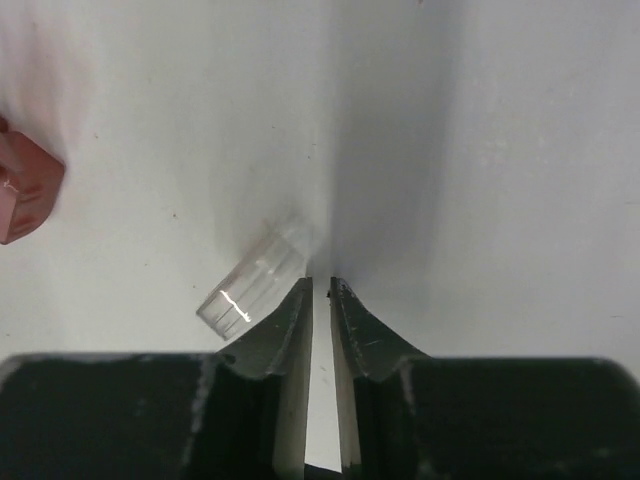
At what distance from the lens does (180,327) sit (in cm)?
18.4

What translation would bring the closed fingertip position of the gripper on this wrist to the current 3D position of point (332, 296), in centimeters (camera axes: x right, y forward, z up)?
(0.4, -0.7, -0.3)

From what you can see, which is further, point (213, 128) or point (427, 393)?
point (213, 128)

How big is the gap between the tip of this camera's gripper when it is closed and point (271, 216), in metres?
0.03

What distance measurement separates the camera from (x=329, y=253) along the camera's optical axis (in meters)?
0.15

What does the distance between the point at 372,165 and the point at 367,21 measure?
42 millimetres

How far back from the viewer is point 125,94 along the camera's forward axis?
141 millimetres

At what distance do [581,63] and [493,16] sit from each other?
2.6 cm

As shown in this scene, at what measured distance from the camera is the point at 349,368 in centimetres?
7.1

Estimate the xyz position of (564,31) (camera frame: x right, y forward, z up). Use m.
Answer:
(0.063, 0.101, 0.055)

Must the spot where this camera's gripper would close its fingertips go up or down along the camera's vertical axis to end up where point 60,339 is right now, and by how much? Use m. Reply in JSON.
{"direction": "down", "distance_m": 0.037}

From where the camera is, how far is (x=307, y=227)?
0.14 metres

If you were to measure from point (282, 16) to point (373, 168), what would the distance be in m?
0.05

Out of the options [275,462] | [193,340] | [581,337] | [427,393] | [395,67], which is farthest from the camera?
[193,340]

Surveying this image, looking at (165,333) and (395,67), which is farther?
(165,333)

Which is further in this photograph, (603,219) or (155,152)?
(155,152)

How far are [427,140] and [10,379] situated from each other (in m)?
0.11

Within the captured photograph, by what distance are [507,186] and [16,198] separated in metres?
0.18

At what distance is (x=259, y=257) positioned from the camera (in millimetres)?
156

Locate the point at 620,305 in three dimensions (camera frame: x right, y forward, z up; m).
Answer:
(0.097, 0.127, -0.021)

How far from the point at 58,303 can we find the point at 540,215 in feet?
0.73

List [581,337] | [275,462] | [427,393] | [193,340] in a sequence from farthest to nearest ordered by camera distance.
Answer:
1. [193,340]
2. [581,337]
3. [275,462]
4. [427,393]

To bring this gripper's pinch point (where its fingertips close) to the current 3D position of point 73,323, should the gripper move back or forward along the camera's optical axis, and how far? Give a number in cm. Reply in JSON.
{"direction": "forward", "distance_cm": 5.5}

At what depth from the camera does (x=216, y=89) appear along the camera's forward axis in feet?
0.43

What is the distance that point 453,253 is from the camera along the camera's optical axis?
13.4 cm

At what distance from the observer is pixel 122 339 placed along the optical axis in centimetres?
20.0

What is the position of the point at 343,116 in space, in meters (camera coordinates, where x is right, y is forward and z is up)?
(0.006, 0.124, 0.040)
